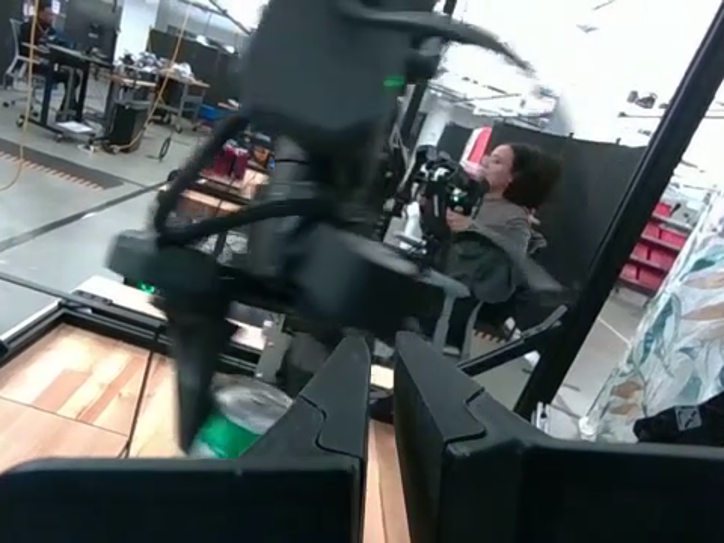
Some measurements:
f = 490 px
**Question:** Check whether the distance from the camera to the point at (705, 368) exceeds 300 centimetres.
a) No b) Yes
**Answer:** a

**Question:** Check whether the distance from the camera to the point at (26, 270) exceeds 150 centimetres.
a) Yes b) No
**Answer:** a

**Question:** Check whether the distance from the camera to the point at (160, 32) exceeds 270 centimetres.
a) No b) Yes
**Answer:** b

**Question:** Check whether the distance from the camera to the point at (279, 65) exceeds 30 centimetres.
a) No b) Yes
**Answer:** a

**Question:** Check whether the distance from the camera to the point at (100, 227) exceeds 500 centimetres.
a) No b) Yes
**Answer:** a

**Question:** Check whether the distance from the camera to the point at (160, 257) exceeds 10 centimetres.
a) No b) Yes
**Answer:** b

